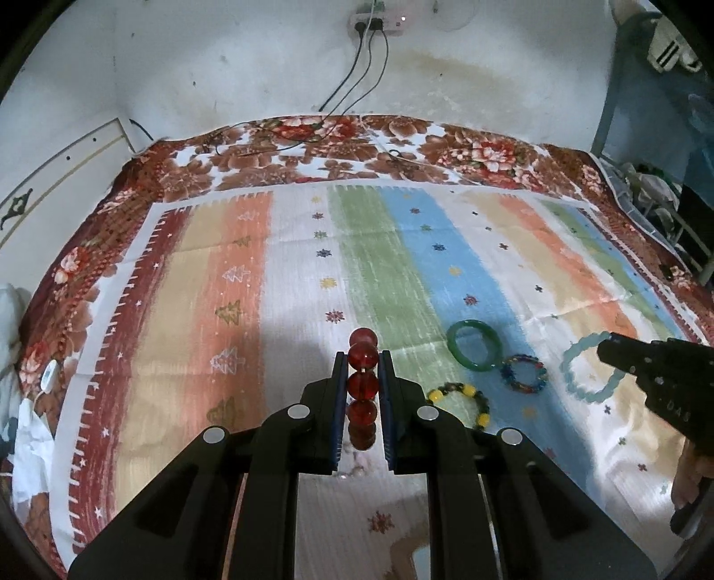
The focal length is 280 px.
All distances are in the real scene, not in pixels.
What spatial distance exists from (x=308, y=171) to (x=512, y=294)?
1.748 ft

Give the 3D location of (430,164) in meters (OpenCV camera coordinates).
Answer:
(0.202, -0.382, 0.724)

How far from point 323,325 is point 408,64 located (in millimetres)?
935

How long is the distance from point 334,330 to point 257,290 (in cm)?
12.3

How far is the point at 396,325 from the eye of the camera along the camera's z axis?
333 millimetres

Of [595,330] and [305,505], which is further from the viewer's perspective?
[595,330]

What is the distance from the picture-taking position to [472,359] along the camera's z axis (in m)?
0.30

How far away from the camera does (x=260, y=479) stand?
4.7cm

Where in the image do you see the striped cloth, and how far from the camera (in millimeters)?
(285, 285), 362 millimeters

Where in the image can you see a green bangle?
[474,350]

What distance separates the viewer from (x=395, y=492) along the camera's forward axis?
19.7cm

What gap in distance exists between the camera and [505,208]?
593 millimetres

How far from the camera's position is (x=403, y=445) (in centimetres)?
6.5

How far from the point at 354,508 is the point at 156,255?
492 mm

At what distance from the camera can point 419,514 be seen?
0.597ft

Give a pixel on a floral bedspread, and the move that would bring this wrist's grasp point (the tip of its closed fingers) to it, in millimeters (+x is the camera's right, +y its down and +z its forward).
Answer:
(338, 151), offset (-65, -443, 576)

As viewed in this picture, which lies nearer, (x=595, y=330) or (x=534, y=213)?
(x=595, y=330)

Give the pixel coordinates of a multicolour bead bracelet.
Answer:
(523, 374)

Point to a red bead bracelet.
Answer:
(363,383)

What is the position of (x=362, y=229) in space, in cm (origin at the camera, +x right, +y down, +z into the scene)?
(0.1, -11.2, 46.5)

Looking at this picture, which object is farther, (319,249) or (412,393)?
(319,249)

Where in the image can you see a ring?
[588, 367]

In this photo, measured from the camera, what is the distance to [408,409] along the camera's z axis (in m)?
0.08
